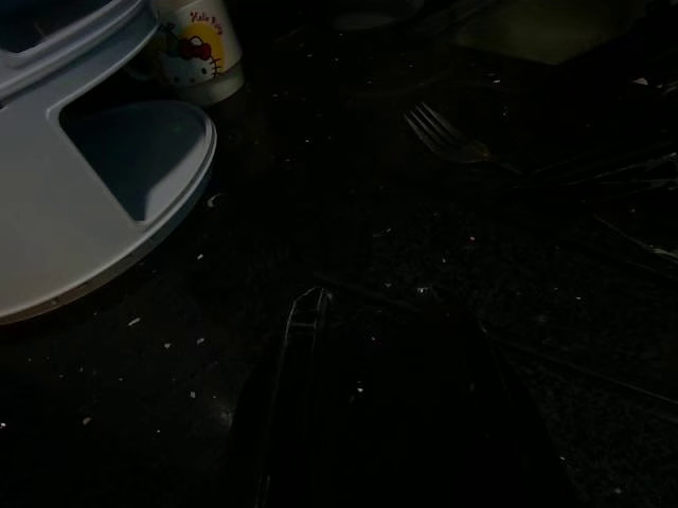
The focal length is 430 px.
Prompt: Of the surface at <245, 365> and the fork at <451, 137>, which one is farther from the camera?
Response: fork at <451, 137>

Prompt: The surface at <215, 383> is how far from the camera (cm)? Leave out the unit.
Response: 18.4

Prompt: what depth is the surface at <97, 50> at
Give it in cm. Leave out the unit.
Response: 21.8

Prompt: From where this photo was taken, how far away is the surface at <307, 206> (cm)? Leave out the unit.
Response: 25.8

